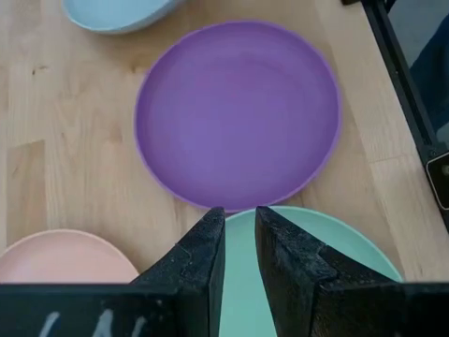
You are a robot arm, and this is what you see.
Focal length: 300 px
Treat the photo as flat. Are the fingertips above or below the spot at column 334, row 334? In the photo, the fingertips are above the spot at column 334, row 334.
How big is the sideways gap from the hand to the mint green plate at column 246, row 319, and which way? Looks like 1.8 centimeters right.
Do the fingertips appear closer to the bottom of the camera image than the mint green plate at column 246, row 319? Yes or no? No.
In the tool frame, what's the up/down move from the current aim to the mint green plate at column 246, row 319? Jog 15.0 centimeters down.
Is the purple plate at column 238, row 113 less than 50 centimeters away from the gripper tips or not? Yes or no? Yes
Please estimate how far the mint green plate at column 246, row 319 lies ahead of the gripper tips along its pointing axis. About 10.2 centimeters, forward only.
